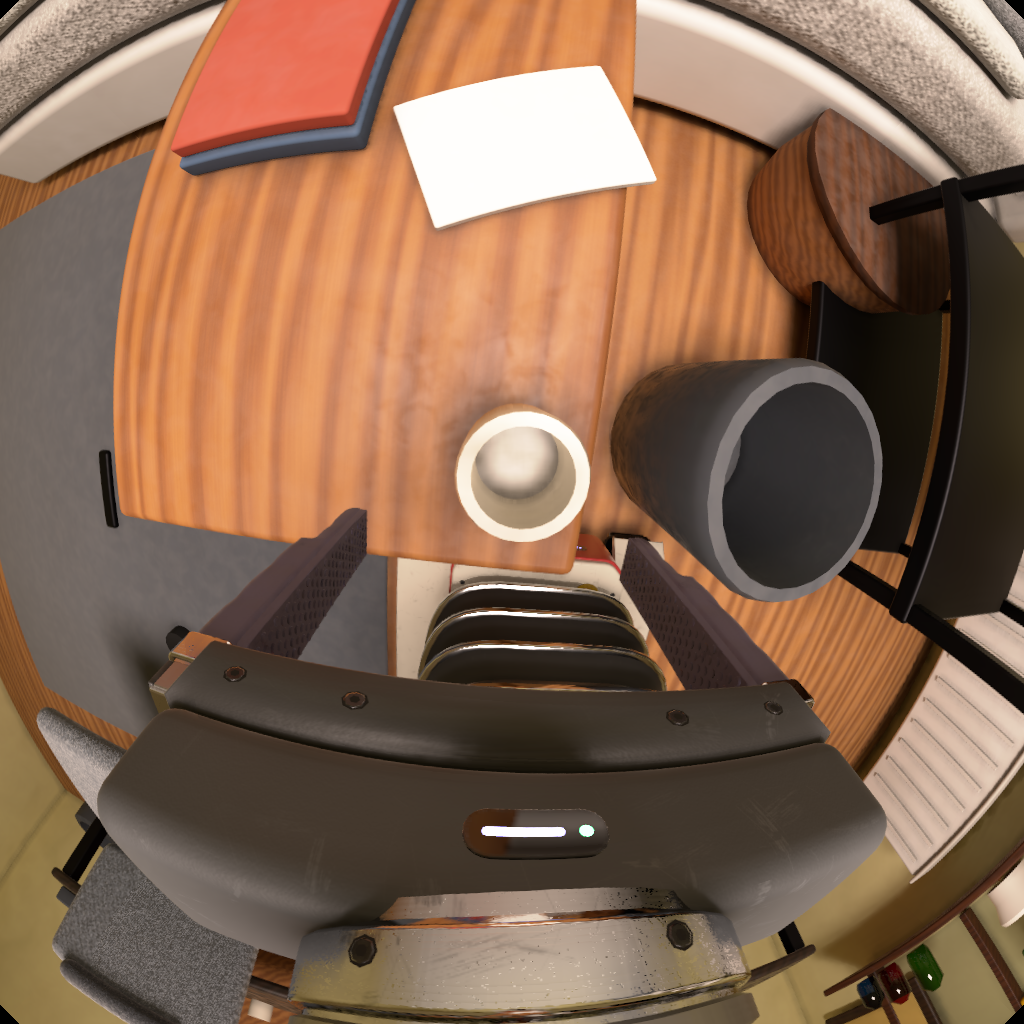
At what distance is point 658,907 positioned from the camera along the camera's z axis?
0.03m

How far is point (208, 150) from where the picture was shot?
24.7 cm

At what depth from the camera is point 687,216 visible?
71.7 centimetres

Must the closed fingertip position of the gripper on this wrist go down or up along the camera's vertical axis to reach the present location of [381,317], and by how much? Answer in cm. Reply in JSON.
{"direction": "up", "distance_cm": 19.5}

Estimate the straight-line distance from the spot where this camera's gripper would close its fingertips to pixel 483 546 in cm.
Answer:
21.4

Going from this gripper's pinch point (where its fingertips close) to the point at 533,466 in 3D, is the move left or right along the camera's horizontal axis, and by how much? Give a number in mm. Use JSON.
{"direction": "right", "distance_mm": 27}

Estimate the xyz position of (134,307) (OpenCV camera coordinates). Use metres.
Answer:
(-0.439, -0.238, 0.319)

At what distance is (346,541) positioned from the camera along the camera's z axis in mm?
168

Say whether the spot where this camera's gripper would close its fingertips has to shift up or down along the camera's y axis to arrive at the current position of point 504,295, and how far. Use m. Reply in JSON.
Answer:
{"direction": "up", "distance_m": 0.212}

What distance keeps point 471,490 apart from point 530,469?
0.323ft

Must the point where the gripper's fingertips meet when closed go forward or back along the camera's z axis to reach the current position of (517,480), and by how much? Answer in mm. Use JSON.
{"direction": "forward", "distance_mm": 185}

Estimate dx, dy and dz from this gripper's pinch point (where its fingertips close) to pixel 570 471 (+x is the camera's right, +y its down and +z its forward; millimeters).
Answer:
(52, -48, 120)

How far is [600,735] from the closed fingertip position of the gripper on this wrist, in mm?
146

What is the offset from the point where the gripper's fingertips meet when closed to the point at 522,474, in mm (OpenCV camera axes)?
(17, -51, 183)

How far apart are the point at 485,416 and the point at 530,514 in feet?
0.28

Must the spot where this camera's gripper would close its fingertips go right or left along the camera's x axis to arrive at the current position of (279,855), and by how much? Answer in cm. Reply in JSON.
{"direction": "left", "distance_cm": 2.0}

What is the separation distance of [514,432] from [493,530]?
0.352 ft

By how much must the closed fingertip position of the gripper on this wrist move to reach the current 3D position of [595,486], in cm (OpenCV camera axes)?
(18.2, -7.0, 67.6)

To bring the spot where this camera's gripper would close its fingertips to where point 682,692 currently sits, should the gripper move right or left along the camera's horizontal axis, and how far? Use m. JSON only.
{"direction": "right", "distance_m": 0.042}

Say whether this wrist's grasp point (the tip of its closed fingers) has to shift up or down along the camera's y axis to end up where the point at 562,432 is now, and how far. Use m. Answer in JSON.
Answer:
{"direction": "up", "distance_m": 0.073}
